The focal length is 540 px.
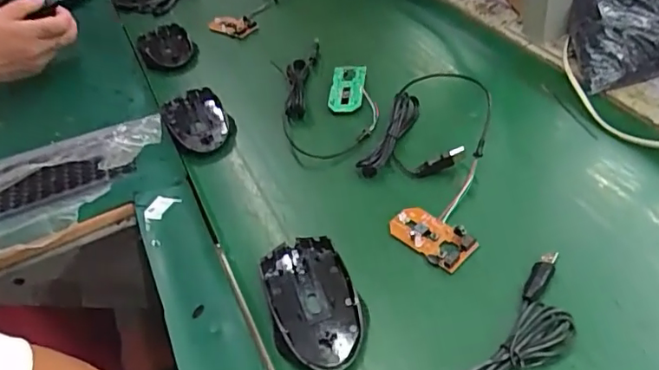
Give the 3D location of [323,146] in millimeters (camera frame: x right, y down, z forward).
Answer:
(-5, -38, 539)

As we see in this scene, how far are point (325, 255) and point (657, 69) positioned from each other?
39.7 centimetres

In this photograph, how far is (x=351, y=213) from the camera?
50.7 cm

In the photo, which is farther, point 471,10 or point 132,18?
point 132,18

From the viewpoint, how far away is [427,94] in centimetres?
54.8

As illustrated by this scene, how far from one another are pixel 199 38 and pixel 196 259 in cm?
41.9

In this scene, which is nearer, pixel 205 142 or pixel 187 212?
pixel 187 212

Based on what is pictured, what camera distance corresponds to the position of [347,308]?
1.291ft

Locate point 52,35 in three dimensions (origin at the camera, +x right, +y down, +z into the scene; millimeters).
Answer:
(-341, -186, 681)

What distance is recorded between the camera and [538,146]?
20.34 inches

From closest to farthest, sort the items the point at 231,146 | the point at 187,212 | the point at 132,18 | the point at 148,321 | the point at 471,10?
the point at 187,212, the point at 231,146, the point at 148,321, the point at 471,10, the point at 132,18

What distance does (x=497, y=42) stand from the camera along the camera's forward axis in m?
0.649

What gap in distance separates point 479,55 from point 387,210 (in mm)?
272

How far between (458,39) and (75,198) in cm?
47.2

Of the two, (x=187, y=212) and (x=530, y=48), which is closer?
(x=187, y=212)

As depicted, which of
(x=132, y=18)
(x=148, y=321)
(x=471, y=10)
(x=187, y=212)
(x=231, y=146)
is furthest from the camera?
(x=132, y=18)

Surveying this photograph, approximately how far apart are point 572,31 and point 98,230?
0.533 m

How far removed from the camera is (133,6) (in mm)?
819

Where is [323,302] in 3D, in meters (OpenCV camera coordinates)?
(-0.004, 0.086, 0.403)

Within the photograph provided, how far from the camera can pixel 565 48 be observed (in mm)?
588

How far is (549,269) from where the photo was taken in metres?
0.387

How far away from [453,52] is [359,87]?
0.149 metres

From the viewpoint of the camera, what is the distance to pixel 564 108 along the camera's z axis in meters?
0.542
